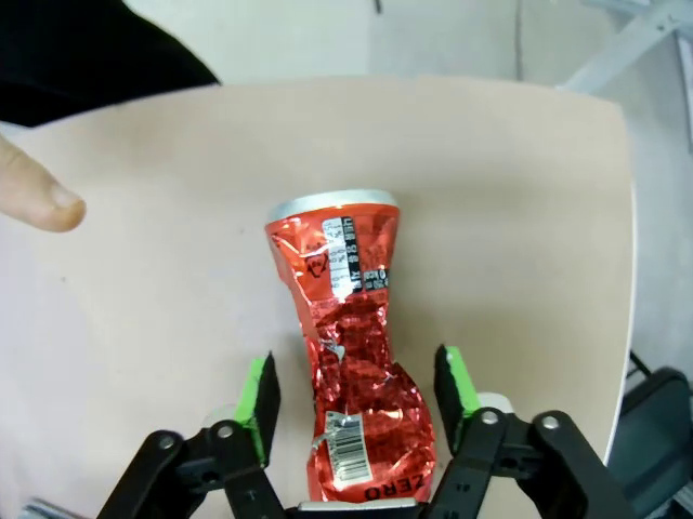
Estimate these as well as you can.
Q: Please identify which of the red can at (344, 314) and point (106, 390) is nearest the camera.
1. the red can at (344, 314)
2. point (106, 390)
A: 1
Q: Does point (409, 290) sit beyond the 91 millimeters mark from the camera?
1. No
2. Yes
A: 2
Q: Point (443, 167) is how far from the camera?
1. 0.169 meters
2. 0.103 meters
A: 1
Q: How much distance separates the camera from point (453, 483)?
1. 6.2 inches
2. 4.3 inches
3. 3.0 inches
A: 3
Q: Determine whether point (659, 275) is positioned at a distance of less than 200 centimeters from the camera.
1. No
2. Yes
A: 2
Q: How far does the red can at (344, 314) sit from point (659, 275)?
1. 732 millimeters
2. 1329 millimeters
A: 2
